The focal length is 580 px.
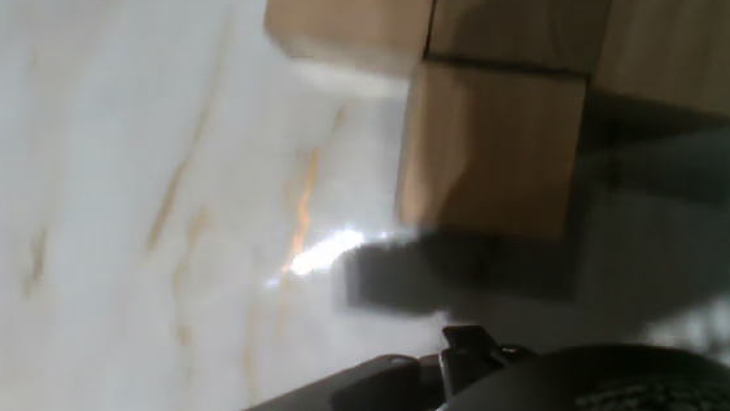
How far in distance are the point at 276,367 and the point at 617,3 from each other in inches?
8.10

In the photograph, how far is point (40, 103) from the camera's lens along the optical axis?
0.881ft

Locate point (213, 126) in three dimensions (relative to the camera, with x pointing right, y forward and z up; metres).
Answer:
(-0.069, 0.267, 0.036)

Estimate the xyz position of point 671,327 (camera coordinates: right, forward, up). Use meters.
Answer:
(0.139, 0.268, -0.055)

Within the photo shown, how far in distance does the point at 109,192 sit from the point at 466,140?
0.166 metres

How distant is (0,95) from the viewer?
0.269 m

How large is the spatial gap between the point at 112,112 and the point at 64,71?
2.8 cm

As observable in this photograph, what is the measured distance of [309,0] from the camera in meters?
0.203

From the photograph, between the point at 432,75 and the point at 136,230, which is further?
the point at 136,230

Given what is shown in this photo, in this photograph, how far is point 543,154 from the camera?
207mm

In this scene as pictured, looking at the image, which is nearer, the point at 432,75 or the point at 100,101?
the point at 432,75

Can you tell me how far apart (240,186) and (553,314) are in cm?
15.5

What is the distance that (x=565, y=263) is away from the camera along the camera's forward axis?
10.52 inches

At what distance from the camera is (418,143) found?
0.209 metres

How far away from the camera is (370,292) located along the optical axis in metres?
0.270

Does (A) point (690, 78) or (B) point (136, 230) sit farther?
(B) point (136, 230)

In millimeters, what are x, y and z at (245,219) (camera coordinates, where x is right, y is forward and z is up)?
(-55, 269, -7)

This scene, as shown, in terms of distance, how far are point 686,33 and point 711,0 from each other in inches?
0.54

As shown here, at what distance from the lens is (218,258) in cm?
27.1

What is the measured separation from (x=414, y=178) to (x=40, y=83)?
18.1cm

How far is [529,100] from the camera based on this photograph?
205 mm
